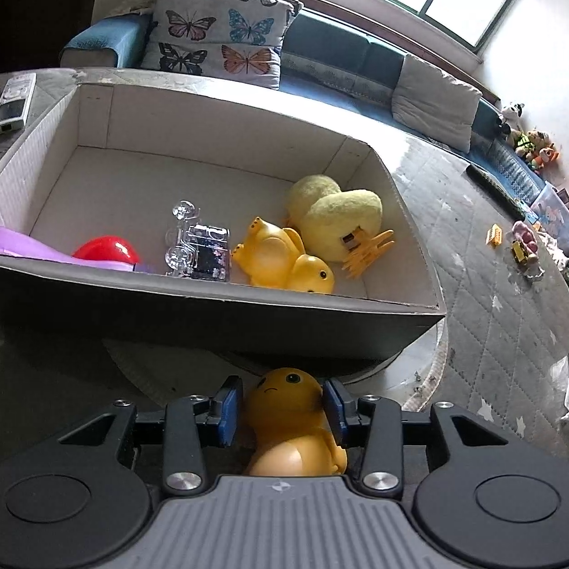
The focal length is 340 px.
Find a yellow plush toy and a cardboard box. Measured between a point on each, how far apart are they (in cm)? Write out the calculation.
Yellow plush toy: at (339, 224), depth ≈ 23.5 cm
Cardboard box: at (107, 162), depth ≈ 24.7 cm
Difference in the image plane ≈ 20.4 cm
Depth difference = 24.7 - 23.5 = 1.2 cm
Straight-line distance = sqrt(difference in the image plane^2 + depth difference^2) = sqrt(20.4^2 + 1.2^2) = 20.4 cm
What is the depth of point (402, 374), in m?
0.244
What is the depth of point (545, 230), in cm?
147.5
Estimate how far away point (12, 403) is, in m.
0.138
